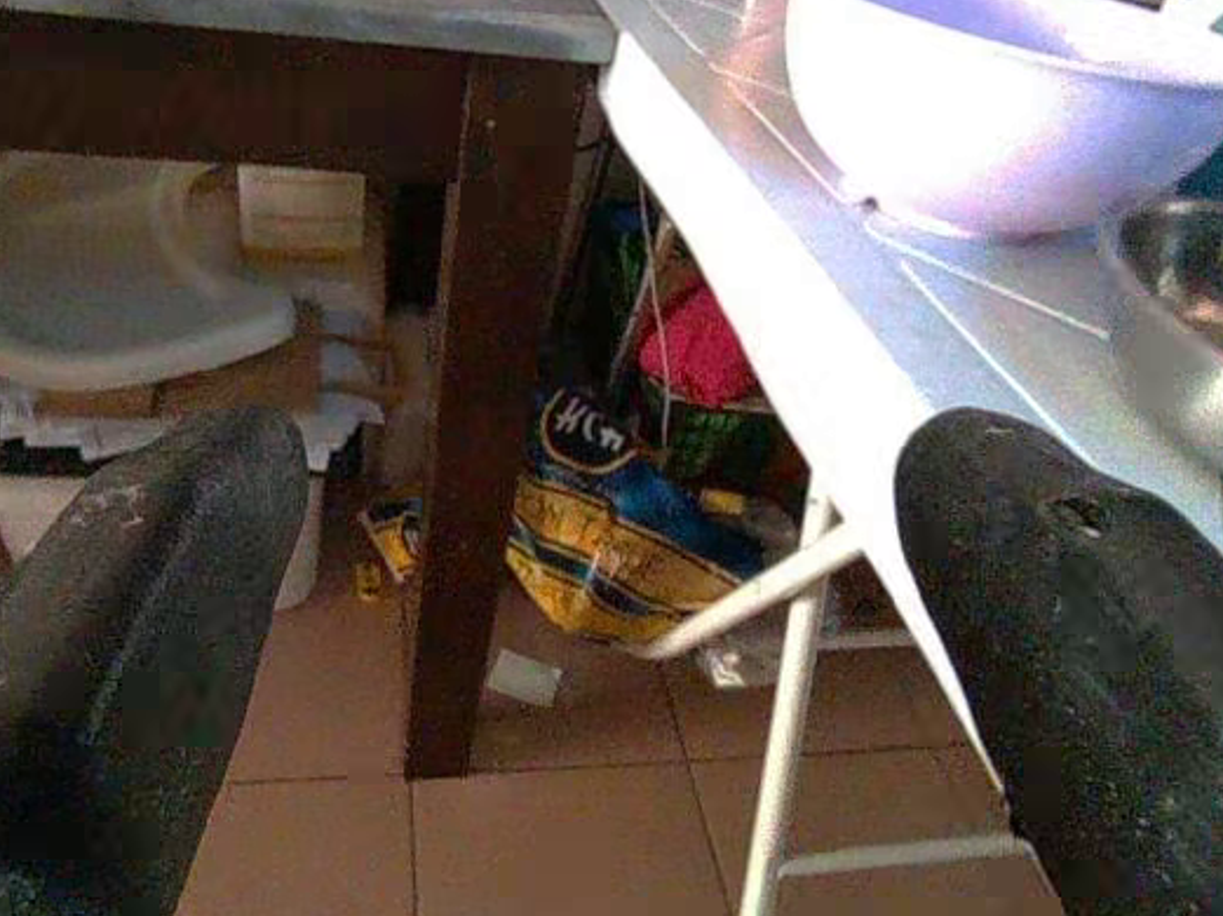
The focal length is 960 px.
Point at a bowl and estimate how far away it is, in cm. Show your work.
Location: (996, 104)
Edges: (790, 72), (1216, 143)
Apparent span = sqrt((1216 - 790)^2 + (143 - 72)^2) = 432 px
Real span ≈ 11.5 cm
Depth = focal length * real span / apparent span = 960 * 11.5 / 432 = 25.6 cm
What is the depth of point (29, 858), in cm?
5.6
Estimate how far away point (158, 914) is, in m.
0.07
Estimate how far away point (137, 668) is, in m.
0.06
